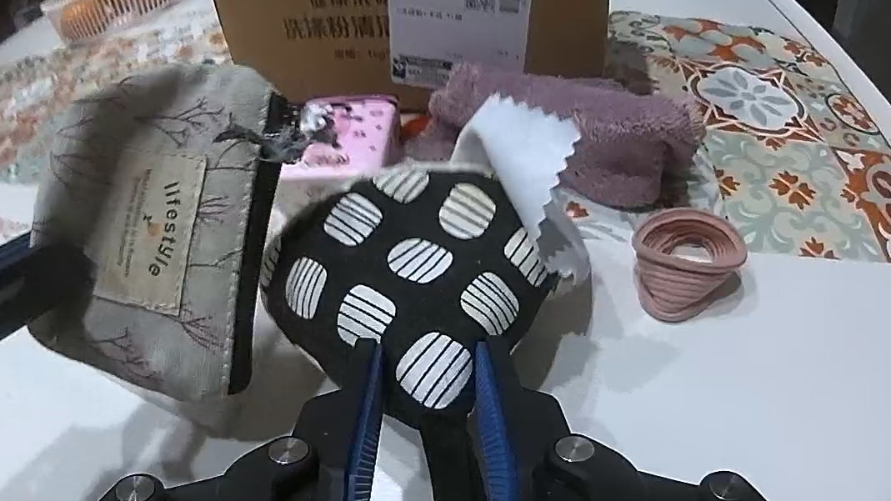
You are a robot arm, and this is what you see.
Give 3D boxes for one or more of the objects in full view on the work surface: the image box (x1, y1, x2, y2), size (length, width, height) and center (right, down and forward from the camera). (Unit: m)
- pink coiled hair tie: [633, 208, 748, 322]; [0.052, 0.040, 0.022]; [0.093, 0.004, 0.187] m

